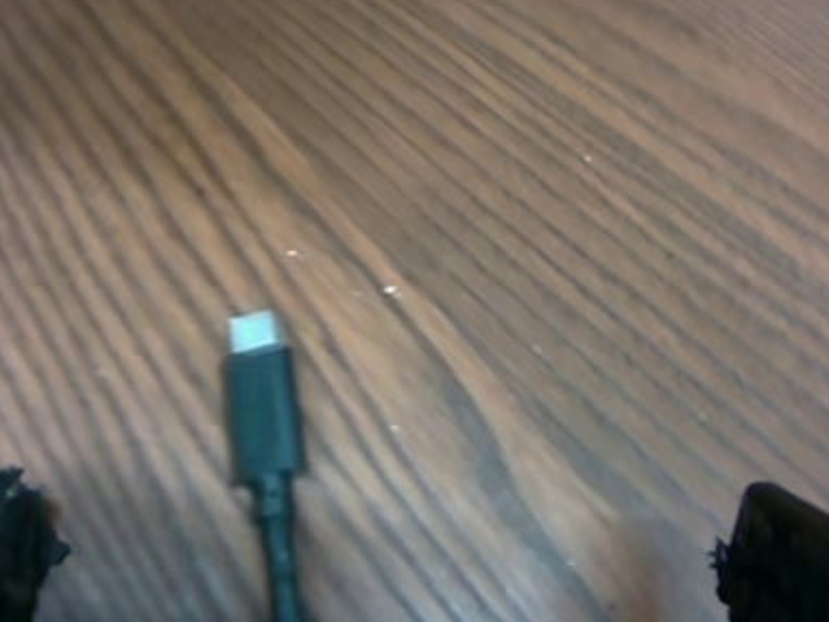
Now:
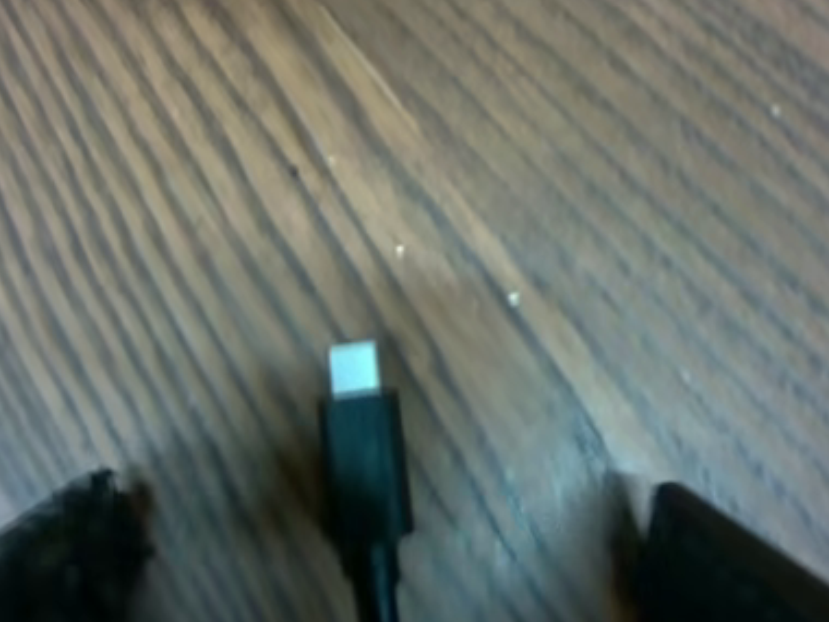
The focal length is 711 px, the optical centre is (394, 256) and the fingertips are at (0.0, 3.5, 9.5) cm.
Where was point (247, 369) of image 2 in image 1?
[155, 346]
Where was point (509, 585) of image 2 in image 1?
[398, 526]
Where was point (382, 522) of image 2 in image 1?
[275, 448]
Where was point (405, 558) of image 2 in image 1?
[303, 504]
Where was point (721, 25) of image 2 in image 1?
[541, 101]
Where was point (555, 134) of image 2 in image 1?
[419, 171]
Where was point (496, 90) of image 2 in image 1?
[371, 139]
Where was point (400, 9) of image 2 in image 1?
[291, 81]
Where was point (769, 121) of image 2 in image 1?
[583, 166]
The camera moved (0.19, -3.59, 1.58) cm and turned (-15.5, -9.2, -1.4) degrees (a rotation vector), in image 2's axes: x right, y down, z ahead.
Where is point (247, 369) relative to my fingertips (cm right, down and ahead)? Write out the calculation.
Match in image 1: (155, 346)
Lens distortion: small
Corrected for the turn = (155, 346) rotated by (15.5, 9.2, 1.4) degrees = (277, 148)
Disparity in y = 148 − 369 = -221 px
Pixels from centre = 148 − 256 = -108 px
Depth = (focal length × move down − pixels from centre × move ahead) / disparity = (711 × (-3.59) − (-108) × 1.58) / (-221) = (-2552.49 − (-170.64)) / (-221) = -2381.85 / (-221) = 10.8 cm
Right of the camera = (x − centre x) × depth / focal length = (247 − 394) × 10.8 / 711 = -2.2 cm
Down from the camera = (y − centre y) × depth / focal length = (369 − 256) × 10.8 / 711 = 1.7 cm
From the fingertips = (right, down, depth) − fingertips = (-2.2, 1.7, 10.8) − (0.0, 3.5, 9.5) = (-2.2, -1.8, 1.3) cm
Between the fingers? no
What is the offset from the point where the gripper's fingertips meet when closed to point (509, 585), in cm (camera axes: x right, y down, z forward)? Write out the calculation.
Match in image 1: (398, 526)
Lens distortion: small
Corrected for the turn = (398, 526) rotated by (15.5, 9.2, 1.4) degrees = (506, 325)
Disparity in y = 325 − 585 = -260 px
Pixels from centre = 325 − 256 = 69 px
Depth = (focal length × move down − pixels from centre × move ahead) / disparity = (711 × (-3.59) − 69 × 1.58) / (-260) = (-2552.49 − 109.02) / (-260) = -2661.51 / (-260) = 10.2 cm
Right of the camera = (x − centre x) × depth / focal length = (509 − 394) × 10.2 / 711 = 1.6 cm
Down from the camera = (y − centre y) × depth / focal length = (585 − 256) × 10.2 / 711 = 4.7 cm
From the fingertips = (right, down, depth) − fingertips = (1.6, 4.7, 10.2) − (0.0, 3.5, 9.5) = (1.6, 1.2, 0.7) cm
Between the fingers? maybe
